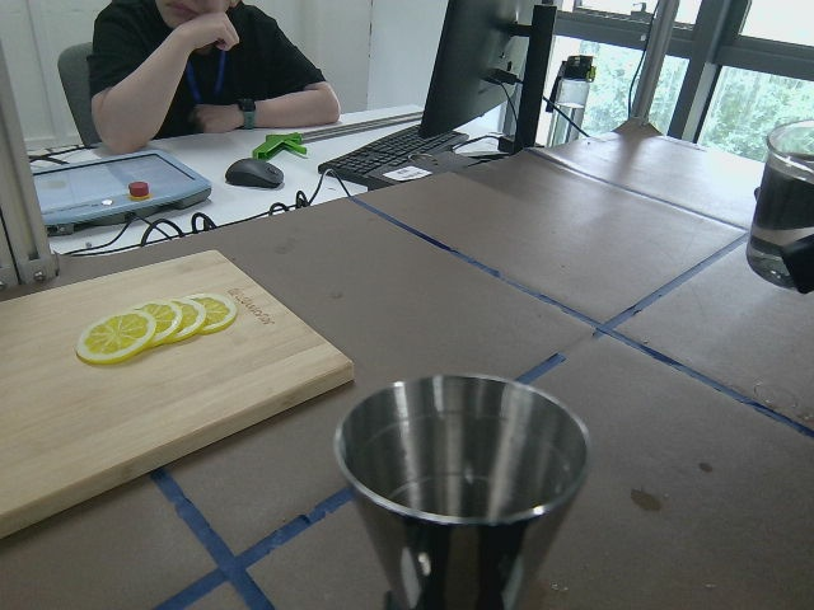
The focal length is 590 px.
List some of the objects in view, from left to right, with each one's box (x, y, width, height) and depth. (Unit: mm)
1. wooden cutting board: [0, 252, 354, 286]; 377 mm
2. gray tablet device: [33, 150, 178, 85]; 954 mm
3. gray office chair: [57, 42, 43, 104]; 1458 mm
4. lemon slice: [75, 310, 83, 55]; 453 mm
5. lemon slice: [132, 300, 51, 47]; 479 mm
6. lemon slice: [165, 297, 41, 45]; 488 mm
7. lemon slice: [188, 294, 49, 40]; 504 mm
8. black computer mouse: [225, 158, 59, 30]; 1088 mm
9. dark wristwatch: [238, 98, 18, 32]; 1380 mm
10. green plastic clamp: [252, 132, 55, 28]; 1272 mm
11. black keyboard: [318, 126, 150, 63]; 1177 mm
12. black computer monitor: [418, 0, 139, 151]; 1014 mm
13. clear water bottle: [546, 55, 49, 92]; 1279 mm

